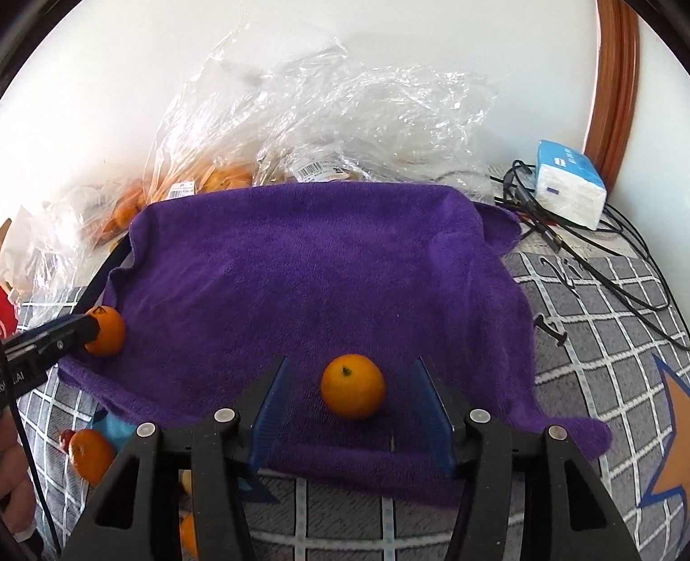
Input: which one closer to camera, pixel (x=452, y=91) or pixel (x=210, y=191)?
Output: Pixel (x=452, y=91), by the look of it.
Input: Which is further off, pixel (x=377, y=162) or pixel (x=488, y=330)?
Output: I think pixel (x=377, y=162).
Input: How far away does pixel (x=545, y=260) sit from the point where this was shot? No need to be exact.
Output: Estimated at 19 cm.
